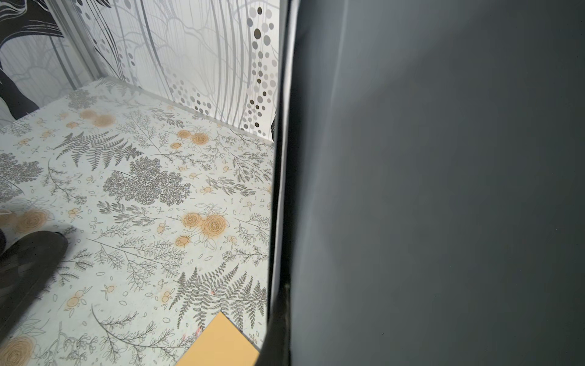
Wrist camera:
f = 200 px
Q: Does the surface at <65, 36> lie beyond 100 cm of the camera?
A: No.
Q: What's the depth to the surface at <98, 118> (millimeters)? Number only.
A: 471
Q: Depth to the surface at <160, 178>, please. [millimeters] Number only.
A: 415
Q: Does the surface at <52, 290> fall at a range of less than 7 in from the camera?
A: No.
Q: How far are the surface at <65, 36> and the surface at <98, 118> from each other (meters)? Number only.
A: 0.224
